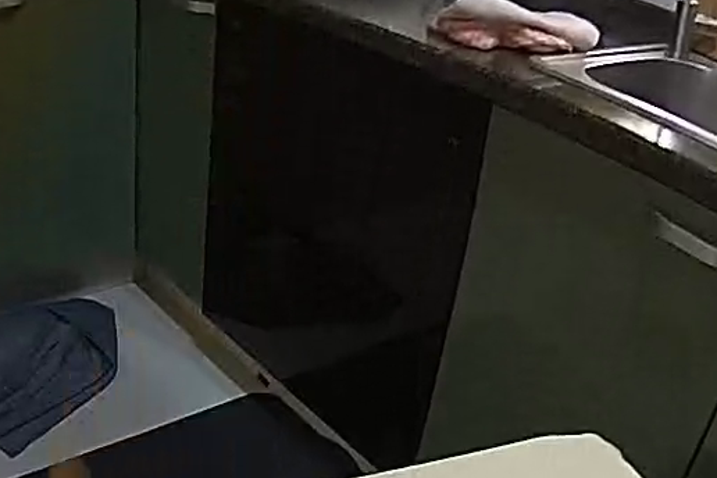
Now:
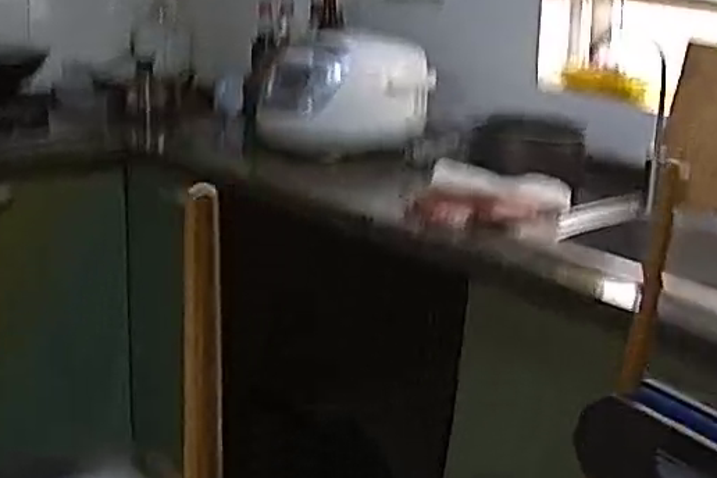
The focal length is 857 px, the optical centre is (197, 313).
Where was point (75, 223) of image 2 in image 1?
[84, 31]
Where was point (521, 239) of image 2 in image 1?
[546, 68]
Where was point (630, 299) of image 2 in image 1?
[654, 141]
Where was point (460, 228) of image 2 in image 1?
[483, 52]
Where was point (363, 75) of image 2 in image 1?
out of view
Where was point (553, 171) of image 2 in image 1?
[581, 9]
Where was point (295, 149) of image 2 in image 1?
out of view
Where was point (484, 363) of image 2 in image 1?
[502, 192]
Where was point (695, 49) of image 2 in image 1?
out of view
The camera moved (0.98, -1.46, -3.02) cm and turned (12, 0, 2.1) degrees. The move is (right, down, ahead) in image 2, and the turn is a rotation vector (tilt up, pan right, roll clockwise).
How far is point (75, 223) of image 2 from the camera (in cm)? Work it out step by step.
In image 1: (84, 31)
Lens distortion: too large to triangulate
Depth by eye: about 171.8 cm
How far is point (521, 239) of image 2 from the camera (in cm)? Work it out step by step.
In image 1: (546, 68)
Lens distortion: too large to triangulate
Depth by eye: about 104.3 cm
